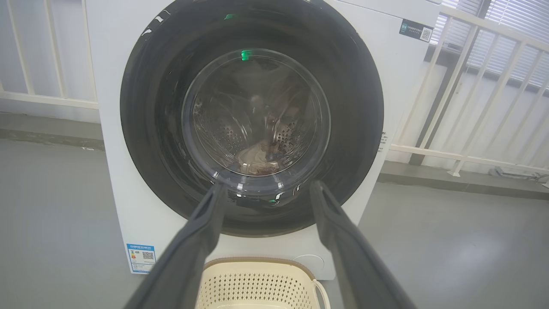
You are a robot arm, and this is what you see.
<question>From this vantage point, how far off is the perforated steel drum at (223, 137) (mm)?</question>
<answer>Roughly 441 mm.</answer>
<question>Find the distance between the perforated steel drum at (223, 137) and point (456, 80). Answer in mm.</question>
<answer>Roughly 1417 mm.</answer>
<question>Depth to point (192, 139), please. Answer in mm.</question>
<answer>Roughly 418 mm.</answer>
